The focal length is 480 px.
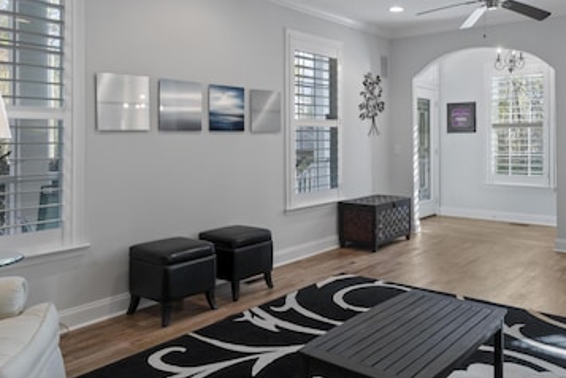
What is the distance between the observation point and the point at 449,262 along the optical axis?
5.11 metres

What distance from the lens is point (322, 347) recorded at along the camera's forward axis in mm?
2074

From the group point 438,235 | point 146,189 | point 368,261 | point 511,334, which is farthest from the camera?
point 438,235

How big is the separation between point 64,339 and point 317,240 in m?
2.82

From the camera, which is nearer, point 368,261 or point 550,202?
point 368,261

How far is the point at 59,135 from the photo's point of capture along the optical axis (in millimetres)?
3558

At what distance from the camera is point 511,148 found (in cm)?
719

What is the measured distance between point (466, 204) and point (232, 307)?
16.8 feet

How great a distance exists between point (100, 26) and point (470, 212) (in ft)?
20.4

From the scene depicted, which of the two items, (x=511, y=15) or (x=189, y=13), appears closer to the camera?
(x=189, y=13)

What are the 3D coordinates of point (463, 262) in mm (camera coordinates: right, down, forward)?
(1944, 784, 5092)

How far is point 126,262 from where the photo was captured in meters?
3.98

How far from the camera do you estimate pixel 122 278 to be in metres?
3.97

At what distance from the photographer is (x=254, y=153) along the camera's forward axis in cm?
487

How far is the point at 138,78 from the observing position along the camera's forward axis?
12.7 feet

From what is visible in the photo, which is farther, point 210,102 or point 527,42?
point 527,42

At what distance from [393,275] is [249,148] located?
1.87m

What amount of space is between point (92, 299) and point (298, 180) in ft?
7.88

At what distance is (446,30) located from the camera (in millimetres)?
6066

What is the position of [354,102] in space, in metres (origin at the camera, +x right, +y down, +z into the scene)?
(0.93, -1.12, 6.10)

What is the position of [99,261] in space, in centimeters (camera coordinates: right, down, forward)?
(-132, 51, 383)

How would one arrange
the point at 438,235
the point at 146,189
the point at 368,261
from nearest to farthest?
the point at 146,189 < the point at 368,261 < the point at 438,235

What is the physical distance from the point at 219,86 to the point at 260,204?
4.09 ft
